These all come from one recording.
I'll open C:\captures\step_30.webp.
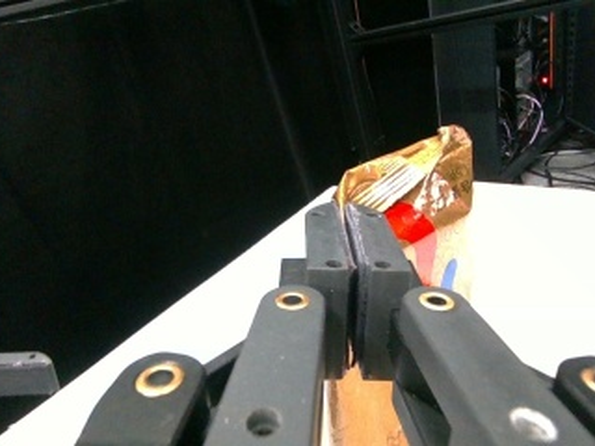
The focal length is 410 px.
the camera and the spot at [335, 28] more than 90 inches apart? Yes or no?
No
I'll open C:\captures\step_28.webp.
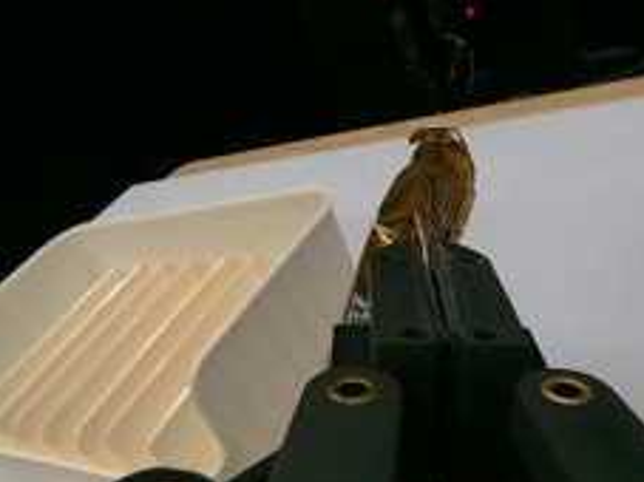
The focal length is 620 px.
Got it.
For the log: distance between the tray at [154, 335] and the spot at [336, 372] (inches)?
9.9
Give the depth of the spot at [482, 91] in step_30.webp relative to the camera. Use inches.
53.5
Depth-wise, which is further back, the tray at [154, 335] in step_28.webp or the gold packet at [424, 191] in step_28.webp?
tray
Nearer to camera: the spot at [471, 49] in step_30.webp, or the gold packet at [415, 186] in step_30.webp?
gold packet at [415, 186] in step_30.webp
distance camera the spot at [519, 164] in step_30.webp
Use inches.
60.4
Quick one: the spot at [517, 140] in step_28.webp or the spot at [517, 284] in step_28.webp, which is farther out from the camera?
spot at [517, 140] in step_28.webp
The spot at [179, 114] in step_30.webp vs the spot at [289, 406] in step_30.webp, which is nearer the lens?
spot at [289, 406] in step_30.webp
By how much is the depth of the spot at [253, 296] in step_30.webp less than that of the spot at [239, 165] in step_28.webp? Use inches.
10.7
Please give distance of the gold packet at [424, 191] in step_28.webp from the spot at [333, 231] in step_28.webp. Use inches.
5.4
